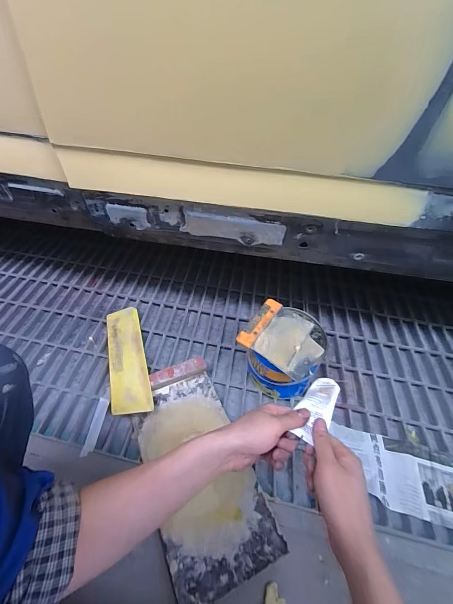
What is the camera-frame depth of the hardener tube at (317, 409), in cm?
42.8
